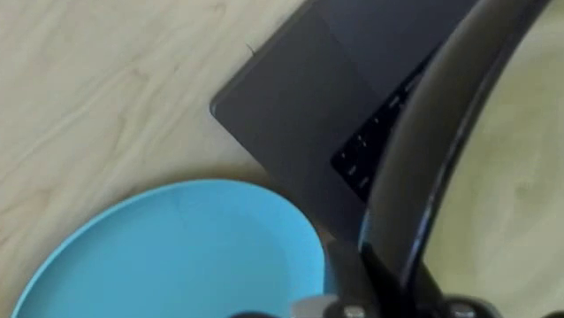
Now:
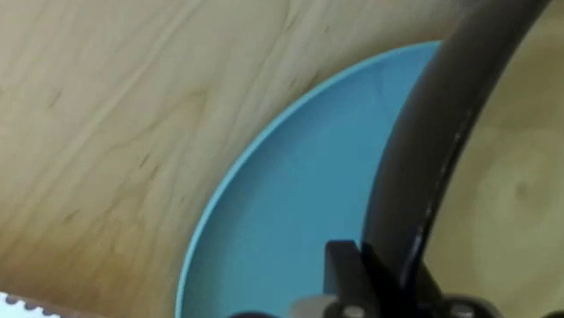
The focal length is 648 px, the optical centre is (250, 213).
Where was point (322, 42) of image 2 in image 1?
[138, 169]
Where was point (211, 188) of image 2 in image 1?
[46, 256]
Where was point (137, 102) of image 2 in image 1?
out of view
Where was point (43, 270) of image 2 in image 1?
out of view
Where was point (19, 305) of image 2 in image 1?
out of view
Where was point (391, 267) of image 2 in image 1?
on the gripper
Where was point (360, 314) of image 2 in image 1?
on the gripper
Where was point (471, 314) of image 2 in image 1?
on the gripper
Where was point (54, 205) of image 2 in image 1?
out of view
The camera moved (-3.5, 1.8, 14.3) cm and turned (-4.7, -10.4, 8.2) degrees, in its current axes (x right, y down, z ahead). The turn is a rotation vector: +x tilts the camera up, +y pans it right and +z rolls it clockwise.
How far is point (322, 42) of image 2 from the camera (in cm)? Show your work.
In image 1: (138, 169)
Lens distortion: small
Corrected for the turn = (138, 169) rotated by (4.7, 10.4, -8.2) degrees = (247, 124)
Shift in y = 124 - 42 = 82 px
Pixels from centre = 124 - 213 = -89 px
Depth = (focal length * move down - pixels from centre * move ahead) / shift = (648 * 1.8 - (-89) * 14.3) / 82 = (1166.4 - (-1272.7)) / 82 = 2439.1 / 82 = 29.7 cm
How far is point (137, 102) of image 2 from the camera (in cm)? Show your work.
In image 1: out of view, so can't triangulate
Depth: about 27.4 cm
